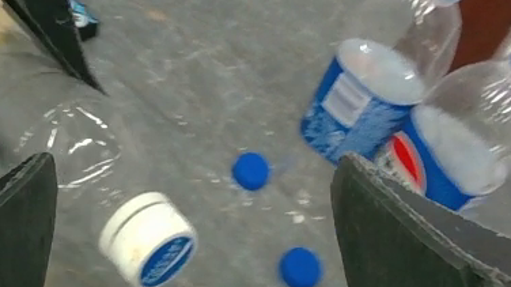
(1) If the white cap located at column 150, row 234 gets towed away from the middle of the image, which side goes first, right or left?
Solution: Left
(2) Which direction should a lid resting on the white cap located at column 150, row 234 be shifted in the image to cover the small bottle located at column 41, row 112 instead, left or right?
Solution: Left
(3) To set a cup down right next to the small bottle located at column 41, row 112, which side of the image should it go on, right or left?
Solution: Left
